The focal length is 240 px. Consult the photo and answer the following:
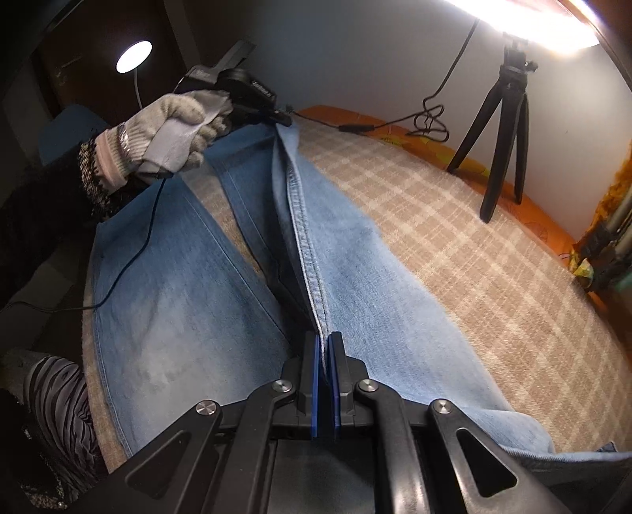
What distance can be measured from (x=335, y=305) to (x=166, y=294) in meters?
0.168

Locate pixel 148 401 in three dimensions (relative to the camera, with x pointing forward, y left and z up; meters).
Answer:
(0.151, 0.147, -0.113)

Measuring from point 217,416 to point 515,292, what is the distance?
245 millimetres

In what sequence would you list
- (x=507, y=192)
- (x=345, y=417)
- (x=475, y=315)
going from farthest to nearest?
1. (x=507, y=192)
2. (x=475, y=315)
3. (x=345, y=417)

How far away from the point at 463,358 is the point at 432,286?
6.9 cm

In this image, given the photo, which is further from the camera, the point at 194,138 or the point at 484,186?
the point at 484,186

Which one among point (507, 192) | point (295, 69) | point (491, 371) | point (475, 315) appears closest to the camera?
point (491, 371)

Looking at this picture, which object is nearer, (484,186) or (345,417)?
(345,417)

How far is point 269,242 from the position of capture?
236 mm

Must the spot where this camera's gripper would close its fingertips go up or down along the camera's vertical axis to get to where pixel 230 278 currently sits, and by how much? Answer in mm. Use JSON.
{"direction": "up", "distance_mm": 30}

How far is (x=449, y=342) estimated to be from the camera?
14.7 centimetres

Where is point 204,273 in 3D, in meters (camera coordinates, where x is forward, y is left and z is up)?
(0.219, 0.110, -0.002)

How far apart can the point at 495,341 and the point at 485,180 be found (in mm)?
234

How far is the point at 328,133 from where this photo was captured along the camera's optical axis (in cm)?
36.5

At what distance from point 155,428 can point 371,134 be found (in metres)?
0.475

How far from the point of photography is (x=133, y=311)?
0.650 ft

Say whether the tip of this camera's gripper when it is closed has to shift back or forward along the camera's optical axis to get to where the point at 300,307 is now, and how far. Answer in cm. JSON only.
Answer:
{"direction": "forward", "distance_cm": 5.8}

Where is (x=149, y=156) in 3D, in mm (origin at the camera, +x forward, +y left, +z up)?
(181, 169, 114)

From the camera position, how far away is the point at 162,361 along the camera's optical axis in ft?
0.554

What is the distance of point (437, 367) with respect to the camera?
0.136 m

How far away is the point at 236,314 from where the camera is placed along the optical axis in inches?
7.49

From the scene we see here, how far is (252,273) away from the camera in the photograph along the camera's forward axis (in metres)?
0.214

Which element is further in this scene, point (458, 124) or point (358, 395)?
point (458, 124)

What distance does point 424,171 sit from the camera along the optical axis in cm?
27.9

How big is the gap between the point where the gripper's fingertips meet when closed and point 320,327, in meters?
0.010

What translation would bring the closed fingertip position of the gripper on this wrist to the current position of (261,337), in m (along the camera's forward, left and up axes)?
(0.049, 0.044, -0.014)

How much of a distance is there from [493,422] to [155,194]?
0.497 m
